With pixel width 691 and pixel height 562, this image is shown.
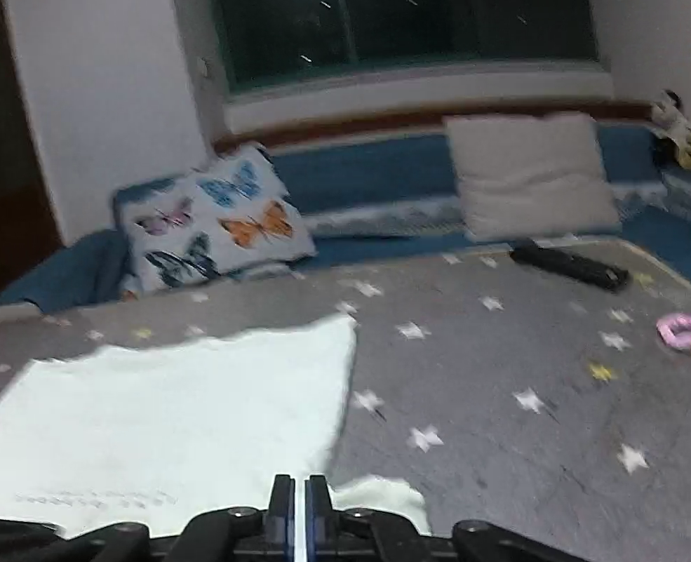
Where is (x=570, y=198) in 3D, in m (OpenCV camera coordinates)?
(0.809, -0.317, 1.750)

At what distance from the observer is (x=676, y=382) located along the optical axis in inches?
13.92

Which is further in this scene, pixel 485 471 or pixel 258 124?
pixel 258 124

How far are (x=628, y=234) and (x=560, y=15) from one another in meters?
1.561

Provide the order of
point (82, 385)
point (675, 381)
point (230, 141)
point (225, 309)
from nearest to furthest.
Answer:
1. point (675, 381)
2. point (82, 385)
3. point (225, 309)
4. point (230, 141)

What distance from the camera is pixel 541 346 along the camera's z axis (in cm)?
43.8

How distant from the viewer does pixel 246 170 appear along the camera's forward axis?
1.833 metres

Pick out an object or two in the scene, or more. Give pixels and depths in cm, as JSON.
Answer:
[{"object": "sleeve", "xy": [387, 495], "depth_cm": 26.4}, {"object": "shirt", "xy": [171, 415], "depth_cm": 40.8}]

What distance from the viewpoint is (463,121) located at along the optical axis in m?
1.830

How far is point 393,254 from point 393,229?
22.1 cm

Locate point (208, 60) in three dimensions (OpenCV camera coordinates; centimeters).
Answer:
(-62.5, -108.1, 230.7)

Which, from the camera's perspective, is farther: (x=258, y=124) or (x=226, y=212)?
(x=258, y=124)

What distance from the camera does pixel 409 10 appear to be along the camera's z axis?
2.501 metres

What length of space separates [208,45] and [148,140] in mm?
672

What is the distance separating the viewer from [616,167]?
183.8cm

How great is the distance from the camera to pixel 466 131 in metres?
1.825

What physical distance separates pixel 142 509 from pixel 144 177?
2.047m

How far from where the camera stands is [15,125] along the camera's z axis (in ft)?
6.795
